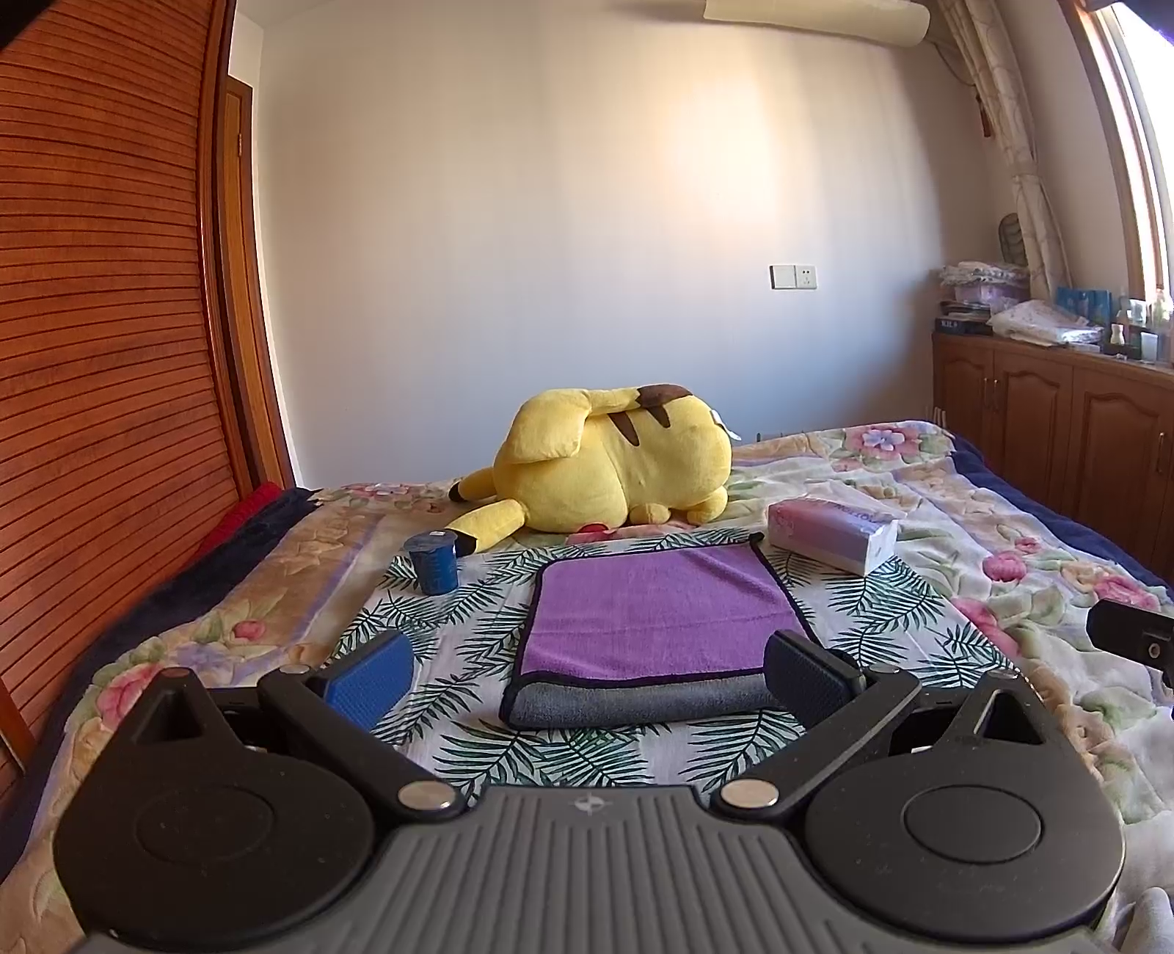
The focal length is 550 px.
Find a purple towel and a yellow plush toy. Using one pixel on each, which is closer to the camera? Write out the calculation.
Purple towel: pixel (629, 637), depth ≈ 52.0 cm
Yellow plush toy: pixel (637, 455), depth ≈ 83.5 cm
Depths: 52.0 < 83.5
Closer to the camera: purple towel
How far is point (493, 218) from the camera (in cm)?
160.5
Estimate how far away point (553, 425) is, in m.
0.801
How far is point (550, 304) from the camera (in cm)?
170.9
